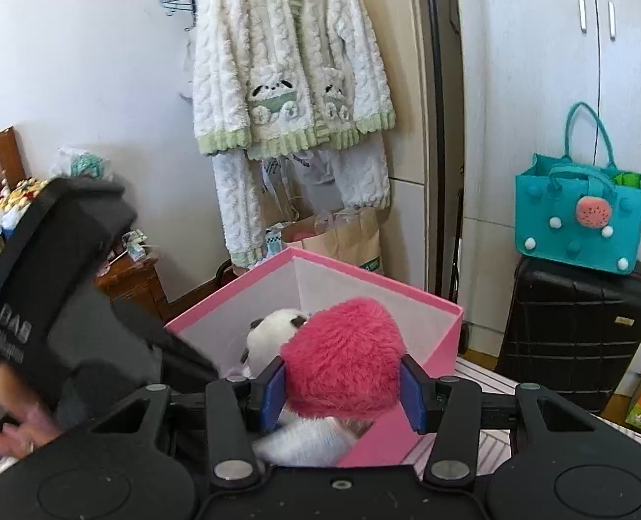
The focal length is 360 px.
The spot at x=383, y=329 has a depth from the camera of 14.5 cm.
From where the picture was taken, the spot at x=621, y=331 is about 59.6 cm away.
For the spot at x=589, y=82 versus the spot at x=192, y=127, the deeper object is the spot at x=192, y=127.
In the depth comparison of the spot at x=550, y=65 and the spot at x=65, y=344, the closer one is the spot at x=65, y=344.
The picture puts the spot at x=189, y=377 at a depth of 19.6 cm.
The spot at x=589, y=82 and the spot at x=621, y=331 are 57.3 cm apart.
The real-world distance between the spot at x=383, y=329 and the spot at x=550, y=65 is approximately 86.2 cm.
